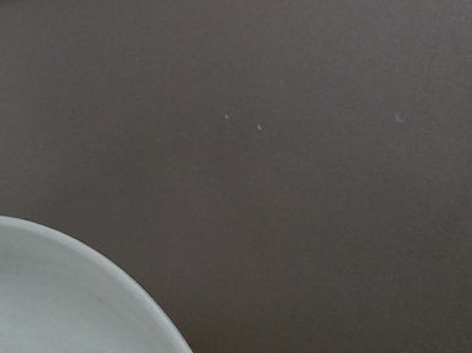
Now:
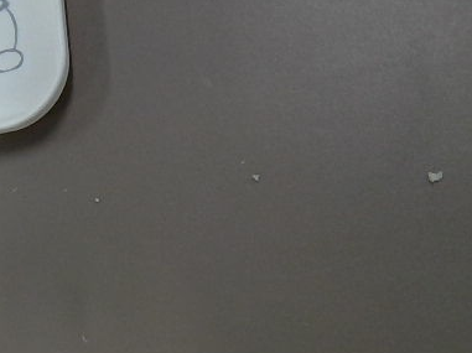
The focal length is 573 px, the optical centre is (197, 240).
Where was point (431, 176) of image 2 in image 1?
out of view
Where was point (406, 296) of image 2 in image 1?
out of view
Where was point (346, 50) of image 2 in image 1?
out of view
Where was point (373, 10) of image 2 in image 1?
out of view
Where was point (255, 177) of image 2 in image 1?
out of view
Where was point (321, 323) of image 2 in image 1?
out of view
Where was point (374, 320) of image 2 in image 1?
out of view
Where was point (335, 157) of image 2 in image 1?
out of view
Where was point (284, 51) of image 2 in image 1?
out of view
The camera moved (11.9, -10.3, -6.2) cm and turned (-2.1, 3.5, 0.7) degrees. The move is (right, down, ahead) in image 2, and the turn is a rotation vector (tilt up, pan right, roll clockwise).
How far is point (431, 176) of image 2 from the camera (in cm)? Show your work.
Match in image 1: out of view, so can't triangulate
Depth by eye ~ 24.8 cm
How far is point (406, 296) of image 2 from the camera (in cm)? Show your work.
Match in image 1: out of view, so can't triangulate
Depth by eye ~ 24.7 cm
